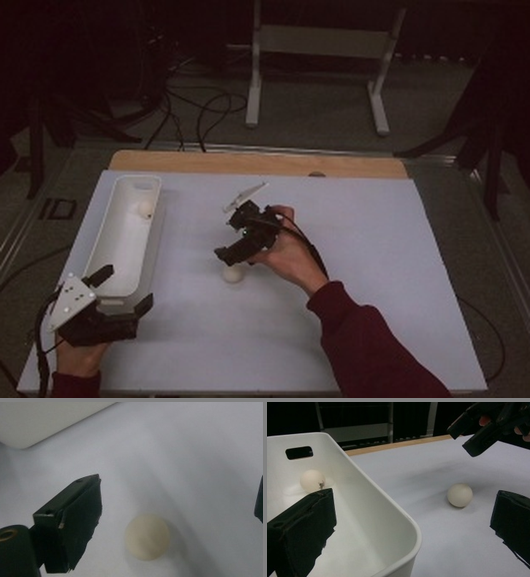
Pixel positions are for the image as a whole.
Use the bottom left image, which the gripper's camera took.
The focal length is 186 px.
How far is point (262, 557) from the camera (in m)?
0.18
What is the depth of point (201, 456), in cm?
21.7
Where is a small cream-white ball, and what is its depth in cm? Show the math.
Pixel: (147, 536)
Edge pixels: (147, 514), (147, 560)
Size in the image = 560 - 514 = 46 px
Real size ≈ 3.8 cm
Distance from the camera = focal length * real size / size in the image = 186 * 3.8 / 46 = 15.4 cm
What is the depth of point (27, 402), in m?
0.17
